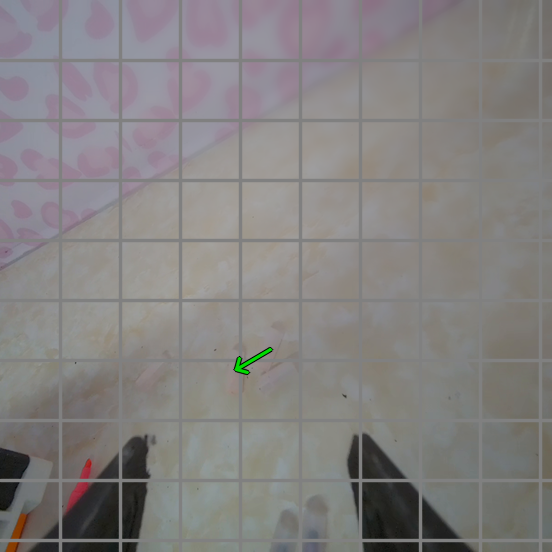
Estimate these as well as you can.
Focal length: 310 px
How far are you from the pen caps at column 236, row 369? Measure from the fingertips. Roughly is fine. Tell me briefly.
approx 20 cm
